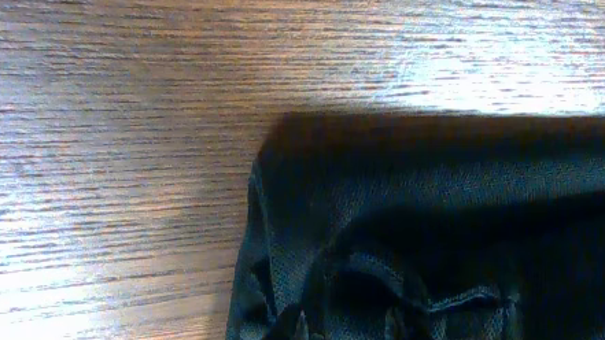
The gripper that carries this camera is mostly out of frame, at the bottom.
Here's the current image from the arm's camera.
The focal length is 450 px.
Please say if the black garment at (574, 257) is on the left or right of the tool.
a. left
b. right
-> b
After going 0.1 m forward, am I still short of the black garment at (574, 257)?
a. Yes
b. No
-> b
